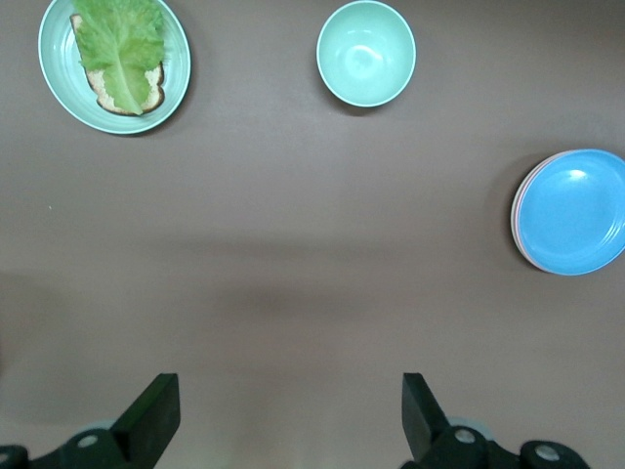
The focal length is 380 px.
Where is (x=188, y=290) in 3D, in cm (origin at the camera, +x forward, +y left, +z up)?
(60.2, 20.2, -8.3)

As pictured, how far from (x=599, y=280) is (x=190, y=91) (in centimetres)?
73.6

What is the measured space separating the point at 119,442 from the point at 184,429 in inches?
24.66

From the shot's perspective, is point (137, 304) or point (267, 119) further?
point (137, 304)

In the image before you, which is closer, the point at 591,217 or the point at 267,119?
the point at 267,119

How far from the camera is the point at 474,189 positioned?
602 mm

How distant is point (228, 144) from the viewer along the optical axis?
56.4 centimetres

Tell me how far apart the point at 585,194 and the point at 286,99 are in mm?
499

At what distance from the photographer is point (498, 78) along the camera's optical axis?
1.874 ft

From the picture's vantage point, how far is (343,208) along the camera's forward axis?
0.594 m

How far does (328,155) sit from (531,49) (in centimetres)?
34.6

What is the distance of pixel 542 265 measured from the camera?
60.5cm

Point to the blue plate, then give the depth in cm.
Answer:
(575,209), 60.9 cm

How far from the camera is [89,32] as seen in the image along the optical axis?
503 mm

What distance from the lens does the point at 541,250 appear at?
0.611 metres

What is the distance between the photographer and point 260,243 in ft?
1.952

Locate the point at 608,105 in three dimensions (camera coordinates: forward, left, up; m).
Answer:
(0.589, -0.460, 0.210)
